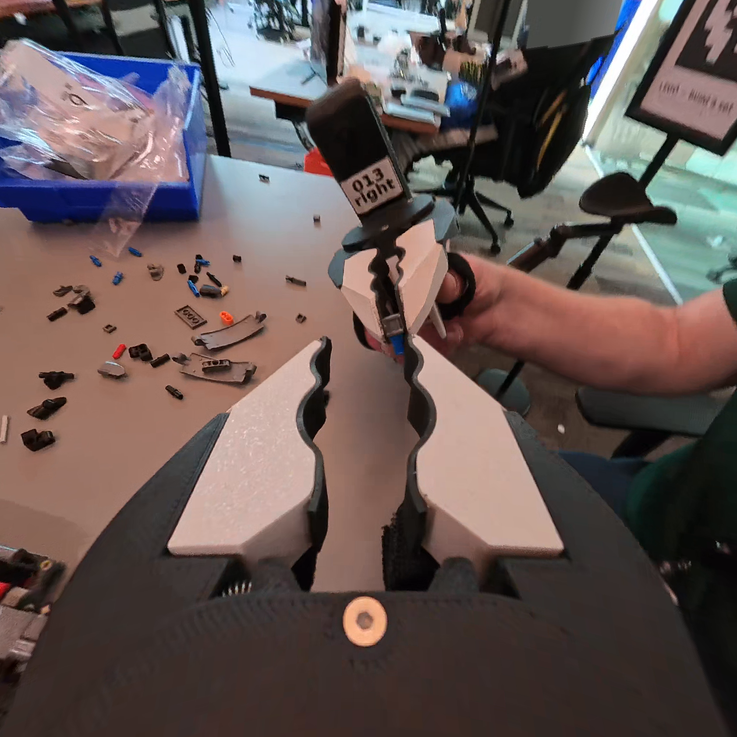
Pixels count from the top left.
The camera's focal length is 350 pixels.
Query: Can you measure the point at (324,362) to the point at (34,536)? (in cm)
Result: 23.7
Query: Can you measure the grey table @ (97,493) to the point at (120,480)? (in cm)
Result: 1.5
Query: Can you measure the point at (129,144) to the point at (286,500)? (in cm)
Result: 53.4
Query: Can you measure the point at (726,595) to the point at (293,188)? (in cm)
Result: 65.0
